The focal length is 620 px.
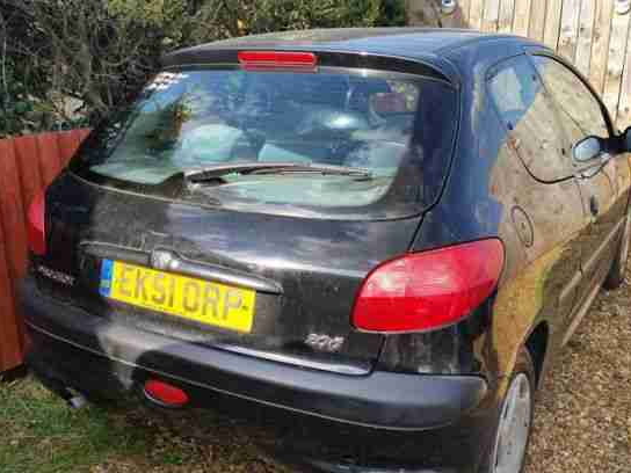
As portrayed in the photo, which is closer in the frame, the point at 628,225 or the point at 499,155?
the point at 499,155

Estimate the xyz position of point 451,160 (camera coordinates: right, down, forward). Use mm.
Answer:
(401, -224, 1838)

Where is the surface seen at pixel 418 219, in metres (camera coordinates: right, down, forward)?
(0.29, -0.05, 1.74)

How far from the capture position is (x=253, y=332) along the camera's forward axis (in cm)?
179

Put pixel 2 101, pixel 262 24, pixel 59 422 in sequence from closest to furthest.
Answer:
pixel 59 422 → pixel 2 101 → pixel 262 24

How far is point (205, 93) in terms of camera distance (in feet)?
7.48

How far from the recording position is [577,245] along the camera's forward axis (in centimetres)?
261

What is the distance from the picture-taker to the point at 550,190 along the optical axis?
2353 mm

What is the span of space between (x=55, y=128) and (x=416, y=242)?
141 inches

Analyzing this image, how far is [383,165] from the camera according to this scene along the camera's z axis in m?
1.88

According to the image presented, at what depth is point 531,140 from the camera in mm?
2362

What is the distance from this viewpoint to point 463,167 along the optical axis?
6.05ft

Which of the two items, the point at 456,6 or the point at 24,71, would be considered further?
the point at 456,6

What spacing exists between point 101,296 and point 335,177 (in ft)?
2.82

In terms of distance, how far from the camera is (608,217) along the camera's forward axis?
3277mm

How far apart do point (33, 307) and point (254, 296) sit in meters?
0.96

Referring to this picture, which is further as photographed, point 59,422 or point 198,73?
point 59,422

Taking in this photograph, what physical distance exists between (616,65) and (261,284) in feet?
15.4

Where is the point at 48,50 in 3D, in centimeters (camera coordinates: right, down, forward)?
(-194, -135, 448)

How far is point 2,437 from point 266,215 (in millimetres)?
1855

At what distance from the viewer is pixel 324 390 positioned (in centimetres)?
170

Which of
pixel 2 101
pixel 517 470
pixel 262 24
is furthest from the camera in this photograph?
pixel 262 24

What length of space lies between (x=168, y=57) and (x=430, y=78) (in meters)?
1.09
